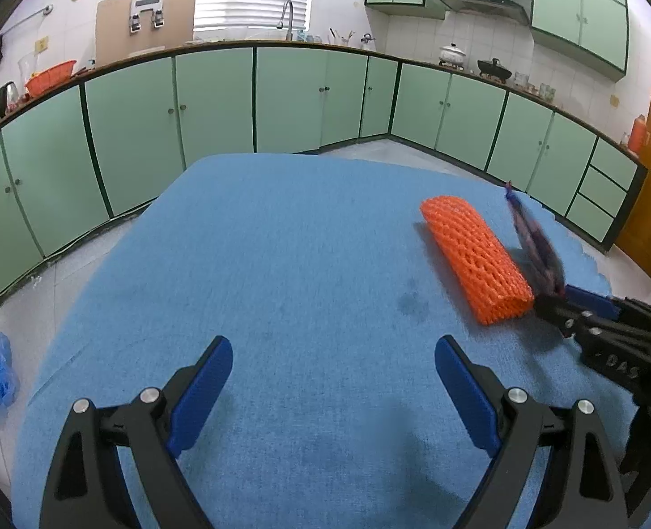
**Distance of the point at (101,246) relative to the point at (291,390)? Report lengths in centimetres. Tell me briefly.**
About 131.6cm.

**Tell me whether the wrapper at (536,246) is closer to the camera than the point at (327,186).**
Yes

**How far back from the point at (185,274) is the point at (101,246) along the optical axis? Report lengths in centimetres. Tell me briefly.**
76.4cm behind.

**Can you tell if the point at (270,279) is closer to the camera than the point at (291,390)?**
No

**What's the camera depth reading for the point at (495,121)? Report lengths in centimetres. Tell me briefly.**
I'd estimate 150.7cm.

**I'd like the distance from the camera to the point at (294,414). Report lengths in centimetres. Tell me briefly.**
Somewhere near 12.3cm.

